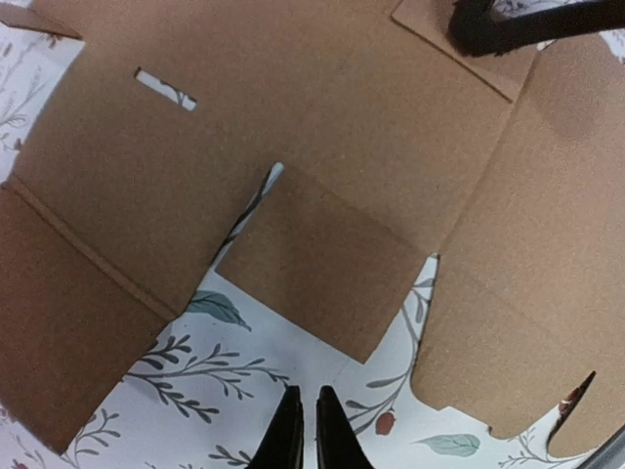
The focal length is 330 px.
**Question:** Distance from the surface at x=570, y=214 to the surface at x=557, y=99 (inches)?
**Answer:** around 1.9 inches

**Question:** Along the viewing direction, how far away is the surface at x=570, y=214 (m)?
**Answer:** around 0.106 meters

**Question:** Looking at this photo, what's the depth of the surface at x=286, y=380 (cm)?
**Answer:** around 10.6 centimeters

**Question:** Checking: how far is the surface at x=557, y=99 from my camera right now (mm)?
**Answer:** around 106 millimeters

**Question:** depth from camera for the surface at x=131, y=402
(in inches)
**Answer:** around 4.2 inches

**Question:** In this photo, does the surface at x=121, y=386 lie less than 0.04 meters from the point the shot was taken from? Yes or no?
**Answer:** no

